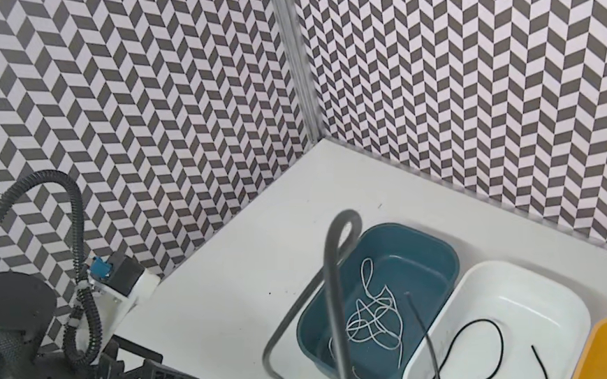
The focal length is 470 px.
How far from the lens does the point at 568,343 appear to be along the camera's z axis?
614 millimetres

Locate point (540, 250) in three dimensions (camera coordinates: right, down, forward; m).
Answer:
(0.383, 0.090, 0.736)

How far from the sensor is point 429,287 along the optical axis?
2.430ft

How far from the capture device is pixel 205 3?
804 mm

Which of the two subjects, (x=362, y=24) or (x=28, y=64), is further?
(x=362, y=24)

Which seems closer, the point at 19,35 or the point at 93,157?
the point at 19,35

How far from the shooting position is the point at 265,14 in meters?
0.89

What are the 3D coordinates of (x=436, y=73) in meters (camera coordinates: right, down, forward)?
(0.221, -0.178, 0.746)

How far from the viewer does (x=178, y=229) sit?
906mm

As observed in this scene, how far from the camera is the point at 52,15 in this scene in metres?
0.66

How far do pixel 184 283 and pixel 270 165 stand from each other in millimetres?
294

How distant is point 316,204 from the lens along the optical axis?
3.038 ft

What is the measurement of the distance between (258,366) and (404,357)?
0.22 m

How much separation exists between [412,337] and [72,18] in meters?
0.66

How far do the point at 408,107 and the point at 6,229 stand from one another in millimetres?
664

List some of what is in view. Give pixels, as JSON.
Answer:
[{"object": "thin black cable", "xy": [337, 314]}]

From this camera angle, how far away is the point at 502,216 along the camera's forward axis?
2.603ft

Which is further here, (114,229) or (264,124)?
(264,124)
